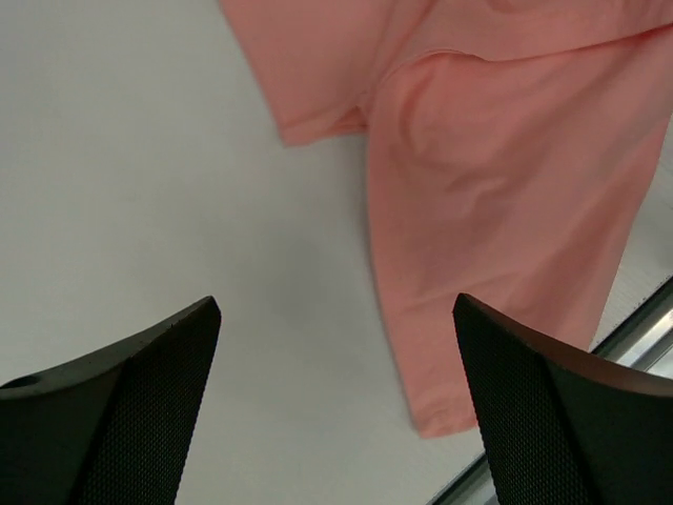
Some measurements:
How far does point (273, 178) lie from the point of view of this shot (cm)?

31.2 cm

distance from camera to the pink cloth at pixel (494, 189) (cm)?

28.6 cm

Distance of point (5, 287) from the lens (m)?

0.355 m

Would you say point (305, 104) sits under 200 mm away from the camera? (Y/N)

N

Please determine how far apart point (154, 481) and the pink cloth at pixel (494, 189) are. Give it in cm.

26.3 cm

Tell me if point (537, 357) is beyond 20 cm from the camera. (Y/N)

N

